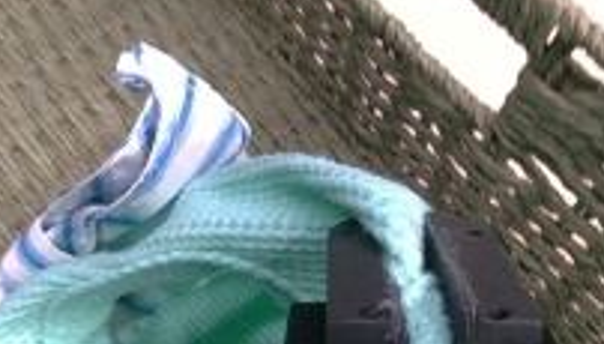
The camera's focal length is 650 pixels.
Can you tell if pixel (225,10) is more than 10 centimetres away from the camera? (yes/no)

Yes

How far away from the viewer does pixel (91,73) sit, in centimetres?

26 centimetres, roughly.

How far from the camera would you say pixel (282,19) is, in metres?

0.24 metres from the camera.

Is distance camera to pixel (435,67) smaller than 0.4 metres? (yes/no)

Yes

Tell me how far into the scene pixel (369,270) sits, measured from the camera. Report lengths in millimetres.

I'd say 92 millimetres.

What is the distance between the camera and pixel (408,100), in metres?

Close to 0.20 metres.

